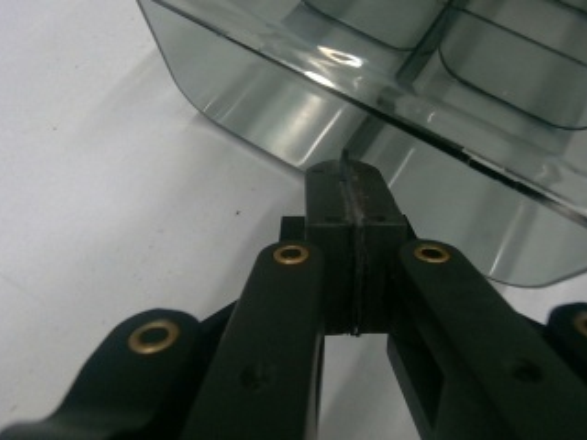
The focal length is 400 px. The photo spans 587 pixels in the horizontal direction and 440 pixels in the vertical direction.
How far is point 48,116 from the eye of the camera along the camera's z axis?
0.209m

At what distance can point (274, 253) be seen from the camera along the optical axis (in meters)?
0.077

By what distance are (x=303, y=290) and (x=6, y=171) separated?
0.194m

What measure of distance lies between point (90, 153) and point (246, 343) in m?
0.180

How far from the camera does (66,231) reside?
184 mm

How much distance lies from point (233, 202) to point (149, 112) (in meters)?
0.069

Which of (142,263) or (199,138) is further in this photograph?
(199,138)

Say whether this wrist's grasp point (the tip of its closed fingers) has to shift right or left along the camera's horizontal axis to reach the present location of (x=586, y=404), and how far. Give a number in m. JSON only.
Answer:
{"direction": "right", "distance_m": 0.022}

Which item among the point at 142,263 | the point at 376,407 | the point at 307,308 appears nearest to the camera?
the point at 307,308

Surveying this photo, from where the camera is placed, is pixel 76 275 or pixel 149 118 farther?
pixel 149 118

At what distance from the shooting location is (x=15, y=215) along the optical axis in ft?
0.616

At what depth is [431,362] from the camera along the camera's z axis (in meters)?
0.069

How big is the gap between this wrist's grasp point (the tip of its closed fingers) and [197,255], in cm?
9.2

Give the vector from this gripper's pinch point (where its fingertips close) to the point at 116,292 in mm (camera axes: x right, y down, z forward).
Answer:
(-86, 35, 66)

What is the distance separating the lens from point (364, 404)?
0.159m

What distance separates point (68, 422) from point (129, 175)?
163 millimetres

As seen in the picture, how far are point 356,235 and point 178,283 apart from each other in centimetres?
11.5

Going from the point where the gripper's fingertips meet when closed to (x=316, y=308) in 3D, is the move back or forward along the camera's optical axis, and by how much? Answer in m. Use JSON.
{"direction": "back", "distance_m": 0.046}

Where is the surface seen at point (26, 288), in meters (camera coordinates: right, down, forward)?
(-0.112, 0.029, 0.174)

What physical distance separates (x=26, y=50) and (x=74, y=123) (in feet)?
0.197

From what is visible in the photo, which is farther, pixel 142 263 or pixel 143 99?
pixel 143 99

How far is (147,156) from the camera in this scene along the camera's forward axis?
0.200m

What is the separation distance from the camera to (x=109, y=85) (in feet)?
0.713

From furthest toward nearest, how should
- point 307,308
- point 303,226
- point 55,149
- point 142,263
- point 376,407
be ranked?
point 55,149, point 142,263, point 376,407, point 303,226, point 307,308

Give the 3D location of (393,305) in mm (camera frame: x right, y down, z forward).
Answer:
(20, 17, 78)

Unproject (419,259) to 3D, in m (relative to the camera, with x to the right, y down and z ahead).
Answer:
(0.023, 0.007, 0.073)

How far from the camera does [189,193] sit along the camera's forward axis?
19.1 cm
